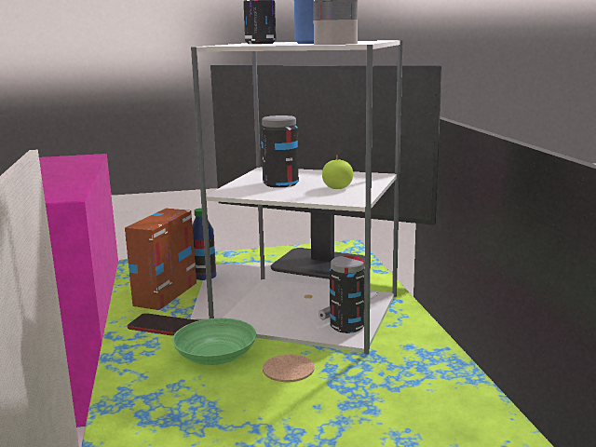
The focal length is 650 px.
Q1. Tell me how far into the scene the point at (33, 333) sits, measured from the camera.
A1. 145 cm

Q2. At what distance from the camera does the phone located at (158, 323) appear?
A2. 135 cm

Q3. So is the bottle located at (199, 247) further from the camera than 400 cm, would you say?
A3. no

Q4. how far away is the bowl located at (214, 340) from the camera in this shot
A4. 127 cm

